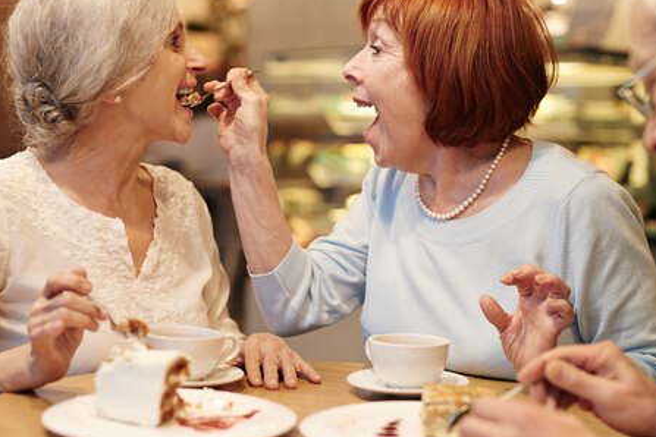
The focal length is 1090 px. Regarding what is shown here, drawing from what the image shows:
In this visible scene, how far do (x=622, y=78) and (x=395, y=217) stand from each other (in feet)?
9.54

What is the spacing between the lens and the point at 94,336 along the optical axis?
6.74ft

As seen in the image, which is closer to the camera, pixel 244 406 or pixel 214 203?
pixel 244 406

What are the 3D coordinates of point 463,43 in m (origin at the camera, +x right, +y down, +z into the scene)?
(0.27, -0.35, 2.17)

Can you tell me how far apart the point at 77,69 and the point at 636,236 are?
1138 millimetres

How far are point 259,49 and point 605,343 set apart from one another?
756 cm

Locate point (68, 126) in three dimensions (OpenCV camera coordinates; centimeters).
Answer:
(-52, -18, 217)

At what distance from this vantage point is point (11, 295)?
2059mm

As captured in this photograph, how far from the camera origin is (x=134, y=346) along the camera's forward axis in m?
1.54

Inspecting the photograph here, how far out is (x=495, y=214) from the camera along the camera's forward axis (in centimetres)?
216

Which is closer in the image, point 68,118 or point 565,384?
point 565,384

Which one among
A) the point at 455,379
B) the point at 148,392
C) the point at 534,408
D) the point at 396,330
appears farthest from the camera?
the point at 396,330

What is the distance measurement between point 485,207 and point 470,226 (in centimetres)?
5

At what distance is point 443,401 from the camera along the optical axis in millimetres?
1484

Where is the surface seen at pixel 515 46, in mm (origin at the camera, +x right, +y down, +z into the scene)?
(379, -348, 2177)

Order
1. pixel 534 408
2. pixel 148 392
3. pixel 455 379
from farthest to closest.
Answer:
1. pixel 455 379
2. pixel 148 392
3. pixel 534 408

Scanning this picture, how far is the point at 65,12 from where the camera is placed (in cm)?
213

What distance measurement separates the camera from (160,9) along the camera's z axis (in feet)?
7.27

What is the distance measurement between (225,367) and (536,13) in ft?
3.16

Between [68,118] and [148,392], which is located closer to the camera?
[148,392]

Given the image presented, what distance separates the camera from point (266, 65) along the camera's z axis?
7.80m

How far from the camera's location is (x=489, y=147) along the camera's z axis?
228 centimetres

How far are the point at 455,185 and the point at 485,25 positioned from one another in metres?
0.34
